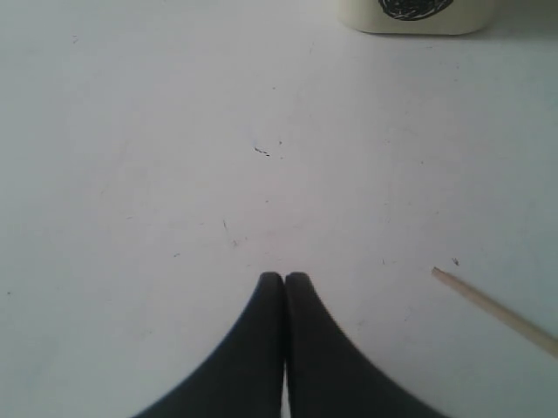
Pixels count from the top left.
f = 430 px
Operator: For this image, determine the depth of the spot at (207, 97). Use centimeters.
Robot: 36.8 centimeters from the camera.
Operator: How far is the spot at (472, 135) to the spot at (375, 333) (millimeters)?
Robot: Looks like 177 millimeters.
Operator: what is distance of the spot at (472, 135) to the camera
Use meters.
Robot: 0.320 meters, roughly.
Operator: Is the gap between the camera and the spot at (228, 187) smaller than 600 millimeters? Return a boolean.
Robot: true
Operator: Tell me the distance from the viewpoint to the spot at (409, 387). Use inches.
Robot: Its depth is about 8.1 inches.
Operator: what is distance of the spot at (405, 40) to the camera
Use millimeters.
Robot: Looks like 409 millimeters.
